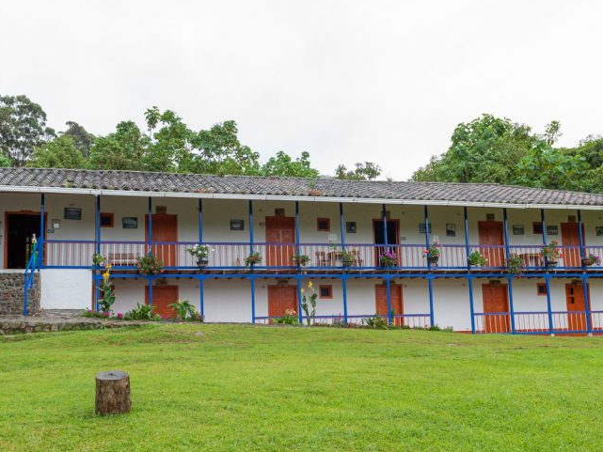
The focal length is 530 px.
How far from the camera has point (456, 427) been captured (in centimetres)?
508

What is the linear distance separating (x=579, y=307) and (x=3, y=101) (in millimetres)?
53960

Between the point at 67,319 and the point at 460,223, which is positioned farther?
the point at 460,223

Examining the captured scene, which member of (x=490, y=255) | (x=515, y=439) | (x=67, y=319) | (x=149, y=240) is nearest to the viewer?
(x=515, y=439)

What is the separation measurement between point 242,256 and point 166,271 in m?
2.62

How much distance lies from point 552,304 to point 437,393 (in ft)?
48.1

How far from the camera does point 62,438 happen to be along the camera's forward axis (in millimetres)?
4384

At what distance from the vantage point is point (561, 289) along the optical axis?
19231 mm

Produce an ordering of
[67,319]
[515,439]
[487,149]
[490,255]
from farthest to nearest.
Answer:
1. [487,149]
2. [490,255]
3. [67,319]
4. [515,439]

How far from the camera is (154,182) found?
16858mm

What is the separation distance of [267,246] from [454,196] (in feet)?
22.3

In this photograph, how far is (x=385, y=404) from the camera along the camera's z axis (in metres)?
5.79

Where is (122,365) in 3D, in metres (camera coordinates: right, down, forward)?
(-2.82, 2.20, 8.06)

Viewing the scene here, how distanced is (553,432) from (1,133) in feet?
179

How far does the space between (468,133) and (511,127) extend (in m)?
5.92

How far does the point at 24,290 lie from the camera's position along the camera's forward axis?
519 inches

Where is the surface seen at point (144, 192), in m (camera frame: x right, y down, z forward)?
(-4.46, -0.94, 14.85)

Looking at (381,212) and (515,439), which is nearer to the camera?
(515,439)

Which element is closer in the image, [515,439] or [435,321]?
[515,439]

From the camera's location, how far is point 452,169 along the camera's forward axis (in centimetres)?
3208

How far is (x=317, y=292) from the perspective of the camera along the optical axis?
56.5ft

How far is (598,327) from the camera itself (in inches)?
748

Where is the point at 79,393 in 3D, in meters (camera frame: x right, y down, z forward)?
(-2.57, 1.94, 5.89)
